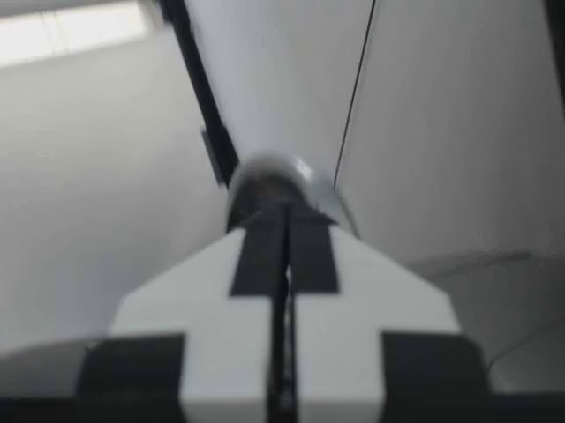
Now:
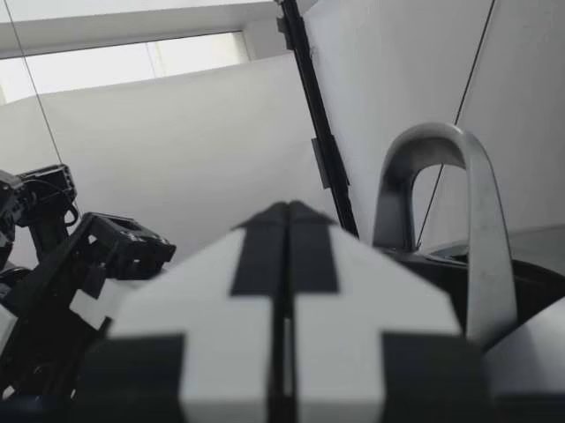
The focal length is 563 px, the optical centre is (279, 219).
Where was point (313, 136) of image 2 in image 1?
[203, 125]
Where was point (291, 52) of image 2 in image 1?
[170, 24]
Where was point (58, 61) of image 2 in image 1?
out of view
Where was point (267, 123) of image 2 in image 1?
[148, 112]
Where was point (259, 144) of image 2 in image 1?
[141, 136]
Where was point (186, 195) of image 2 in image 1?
[57, 200]
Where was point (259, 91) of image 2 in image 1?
[136, 74]
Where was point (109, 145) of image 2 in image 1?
out of view
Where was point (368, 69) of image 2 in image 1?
[253, 48]
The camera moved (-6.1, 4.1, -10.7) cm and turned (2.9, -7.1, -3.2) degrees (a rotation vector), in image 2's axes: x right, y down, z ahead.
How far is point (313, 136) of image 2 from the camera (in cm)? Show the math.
Match in image 1: (203, 125)
Lens distortion: small
Corrected for the turn = (203, 125) rotated by (-2.9, 7.1, 3.2) degrees = (278, 153)
Shift in x = 278 - 313 = -35 px
Pixels from centre = 278 - 279 = -1 px
Depth = (focal length * move right - pixels from centre * move ahead) / shift = (563 * (-6.1) - (-1) * (-10.7)) / (-35) = (-3434.3 - 10.7) / (-35) = -3445 / (-35) = 98.4 cm
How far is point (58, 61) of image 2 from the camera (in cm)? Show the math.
Match in image 1: out of view, so can't triangulate
Estimated depth ≈ 340.0 cm
